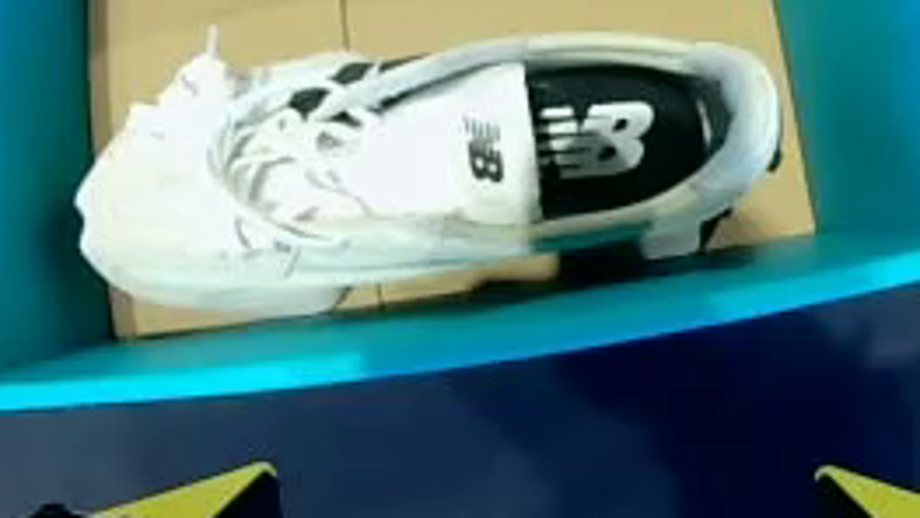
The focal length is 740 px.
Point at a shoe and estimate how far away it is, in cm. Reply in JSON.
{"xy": [295, 183], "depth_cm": 24.7}
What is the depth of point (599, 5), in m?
0.342
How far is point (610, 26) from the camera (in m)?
0.342
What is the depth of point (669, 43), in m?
0.246
